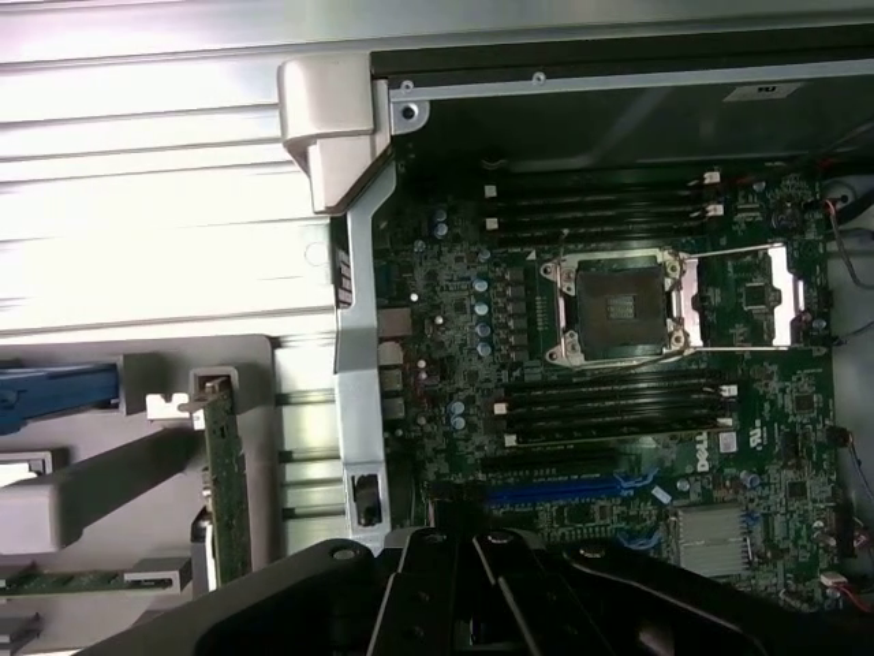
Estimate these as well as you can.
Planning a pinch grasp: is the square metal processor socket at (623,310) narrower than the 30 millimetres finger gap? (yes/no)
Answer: No
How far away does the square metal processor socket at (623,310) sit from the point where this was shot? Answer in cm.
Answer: Around 35.1 centimetres
